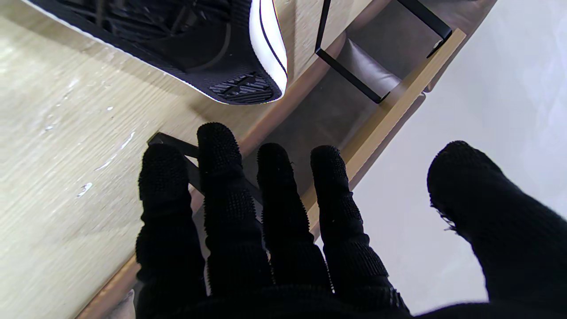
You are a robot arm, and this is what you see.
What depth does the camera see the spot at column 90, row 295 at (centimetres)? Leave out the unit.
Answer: 37.2
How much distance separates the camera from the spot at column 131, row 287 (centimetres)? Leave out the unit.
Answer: 40.7
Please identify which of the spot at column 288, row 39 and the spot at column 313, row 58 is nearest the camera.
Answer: spot at column 288, row 39
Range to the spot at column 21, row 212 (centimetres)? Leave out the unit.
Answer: 16.0
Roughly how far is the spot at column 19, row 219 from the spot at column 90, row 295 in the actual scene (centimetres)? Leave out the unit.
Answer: 29.8
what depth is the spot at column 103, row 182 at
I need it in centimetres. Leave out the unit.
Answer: 21.2
